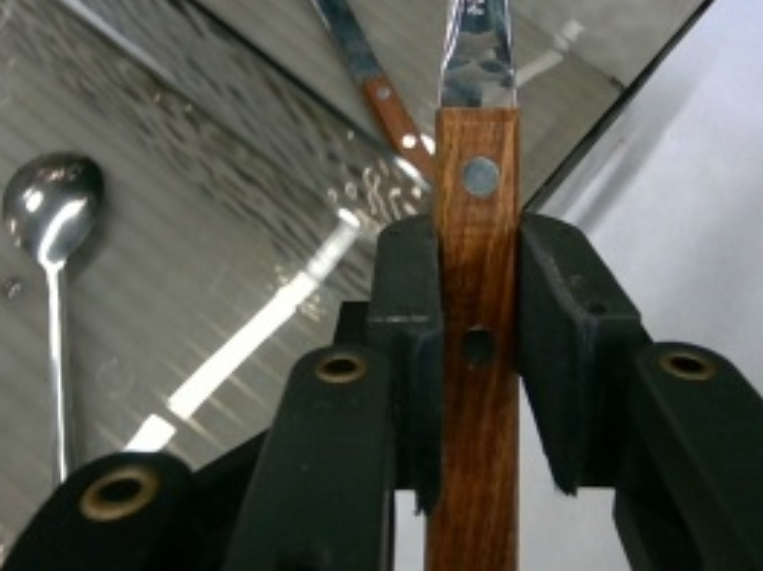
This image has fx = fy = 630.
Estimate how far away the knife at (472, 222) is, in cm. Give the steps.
Physical span ≈ 1.2 cm
Edges: (436, 222), (517, 224)
Apparent span = sqrt((517 - 436)^2 + (224 - 222)^2) = 81 px
Depth = focal length * physical span / apparent span = 630 * 1.2 / 81 = 9.3 cm
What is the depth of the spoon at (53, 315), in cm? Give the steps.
Physical span ≈ 12.2 cm
Edges: (53, 155), (53, 473)
Apparent span = 473 - 155 = 318 px
Depth = focal length * physical span / apparent span = 630 * 12.2 / 318 = 24.2 cm
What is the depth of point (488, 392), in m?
0.092
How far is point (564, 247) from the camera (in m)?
0.087
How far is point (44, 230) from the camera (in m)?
0.243
